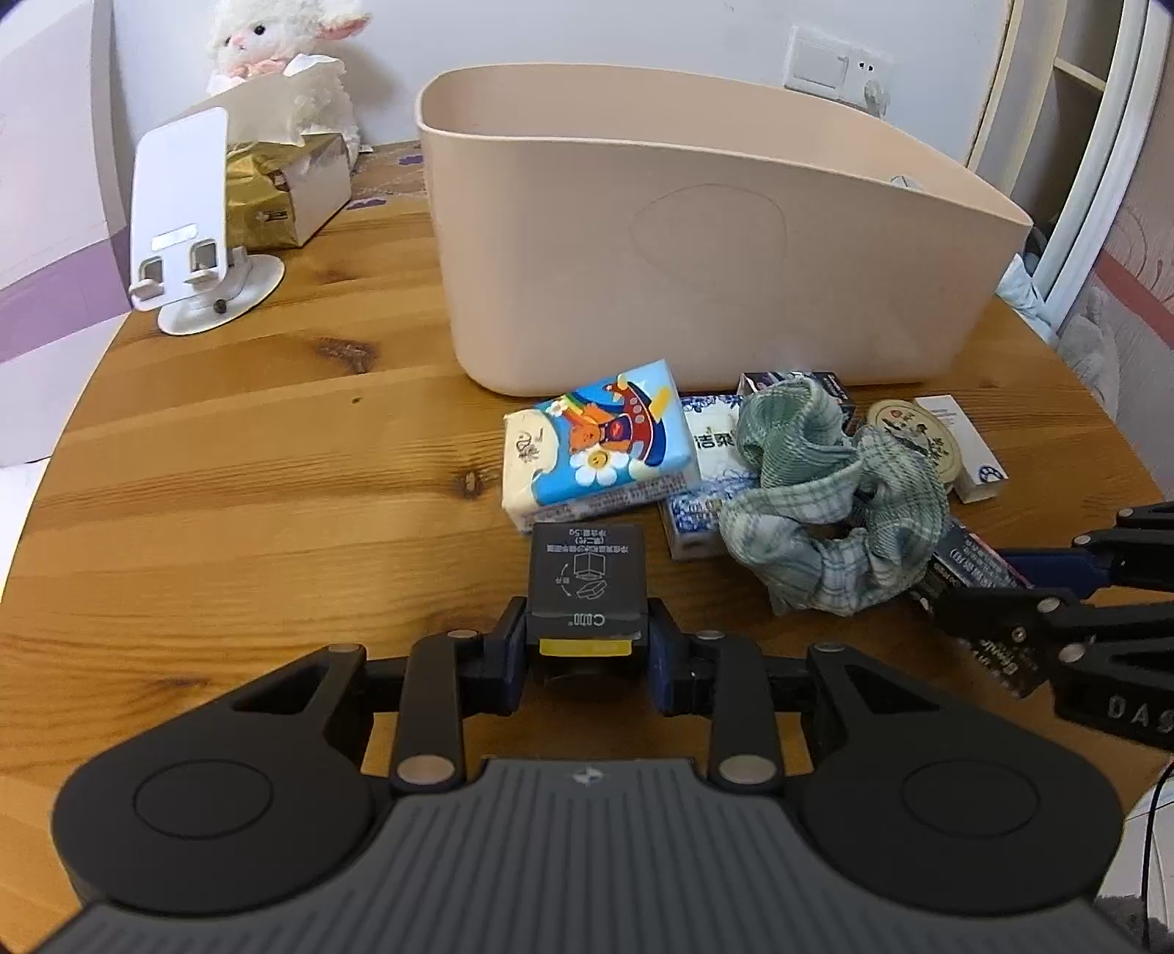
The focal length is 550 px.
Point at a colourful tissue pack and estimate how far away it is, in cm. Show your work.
Location: (609, 445)
Edges: (502, 475), (686, 423)
Size in the image = sqrt((686 - 502)^2 + (475 - 423)^2) = 191 px
Real size ≈ 6.4 cm
Depth = focal length * real size / size in the image = 550 * 6.4 / 191 = 18.4 cm
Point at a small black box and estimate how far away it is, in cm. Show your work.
Location: (588, 591)
Edges: (528, 590), (646, 590)
Size in the image = 646 - 528 = 118 px
Real size ≈ 3.0 cm
Depth = focal length * real size / size in the image = 550 * 3.0 / 118 = 14.0 cm
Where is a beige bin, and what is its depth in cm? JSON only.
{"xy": [621, 216], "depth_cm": 16.0}
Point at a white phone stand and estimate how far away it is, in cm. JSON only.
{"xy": [202, 282], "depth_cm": 23.3}
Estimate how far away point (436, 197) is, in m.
0.163
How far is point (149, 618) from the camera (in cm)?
15.4
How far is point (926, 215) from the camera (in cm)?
16.4
